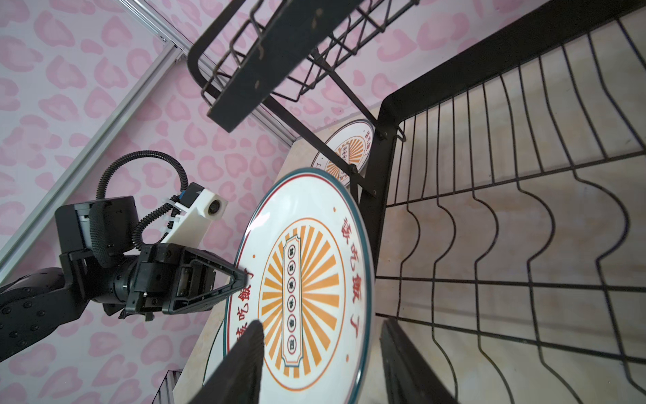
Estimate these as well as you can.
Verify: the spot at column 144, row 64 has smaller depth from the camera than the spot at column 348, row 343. No.
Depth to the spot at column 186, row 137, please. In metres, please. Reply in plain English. The distance between the camera and the spot at column 186, row 137 comes out to 0.643 m.
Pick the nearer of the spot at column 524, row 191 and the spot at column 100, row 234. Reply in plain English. Of the two, the spot at column 524, row 191 and the spot at column 100, row 234, the one nearest the camera is the spot at column 524, row 191.
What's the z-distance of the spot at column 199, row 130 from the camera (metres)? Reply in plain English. The range from the camera to the spot at column 199, row 130 is 0.664 m.
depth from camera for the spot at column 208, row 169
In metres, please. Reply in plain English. The spot at column 208, row 169 has a depth from the camera of 0.679 m.
